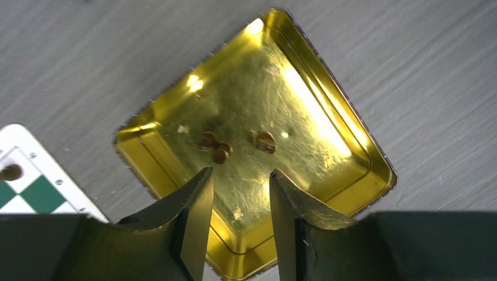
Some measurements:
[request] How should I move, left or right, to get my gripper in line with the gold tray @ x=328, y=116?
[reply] Should be right.
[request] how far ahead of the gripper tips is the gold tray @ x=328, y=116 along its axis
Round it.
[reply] About 4 in, forward only.
